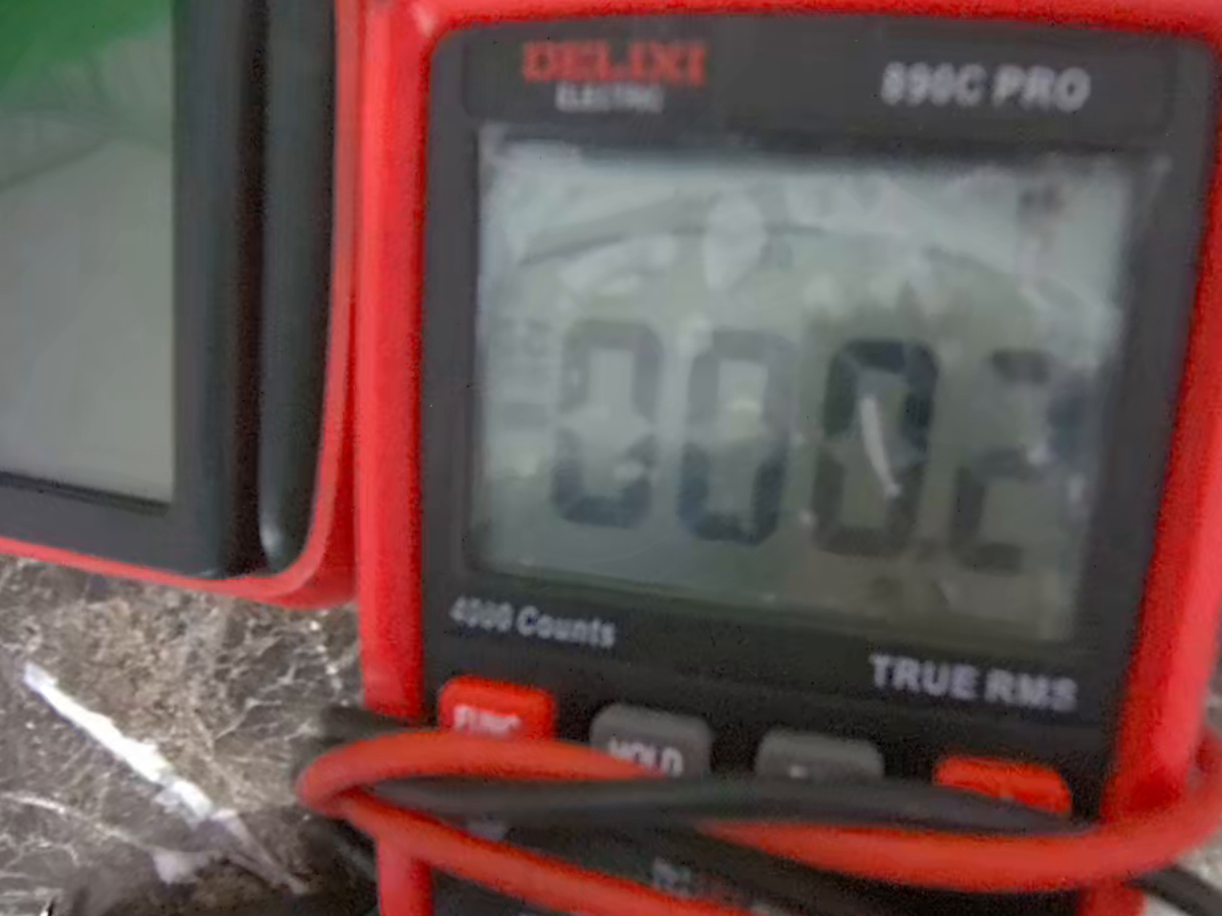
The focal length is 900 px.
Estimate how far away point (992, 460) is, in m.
0.073
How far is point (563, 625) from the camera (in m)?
0.083
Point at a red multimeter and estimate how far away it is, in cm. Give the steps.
Position in the image: (827, 220)
Endpoints: (361, 590), (1212, 664)
Apparent size = √((1212 - 361)² + (664 - 590)²) = 854 px
True size ≈ 7.5 cm
Distance = focal length × true size / apparent size = 900 × 7.5 / 854 = 7.9 cm
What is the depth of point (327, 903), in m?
0.149
